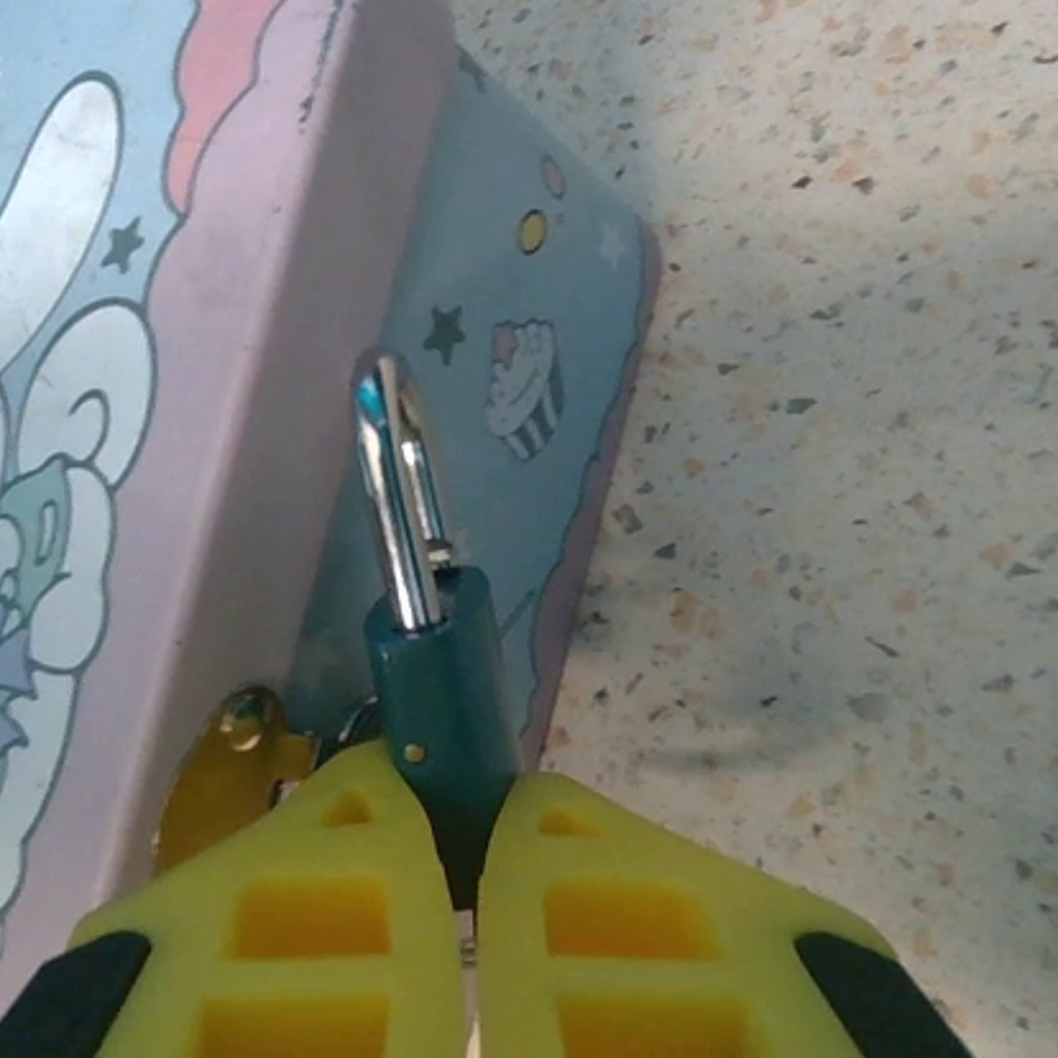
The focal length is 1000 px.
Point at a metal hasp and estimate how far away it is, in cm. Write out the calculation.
Location: (433, 624)
Opposite edges: (381, 351), (477, 887)
Size in the image = √((477 − 381)² + (887 − 351)²) = 545 px
Physical size ≈ 4.5 cm
Distance from the camera = focal length × physical size ÷ size in the image = 1000 × 4.5 ÷ 545 = 8.3 cm
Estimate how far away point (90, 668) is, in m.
0.087
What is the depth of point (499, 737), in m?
0.085
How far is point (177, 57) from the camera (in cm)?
9.9
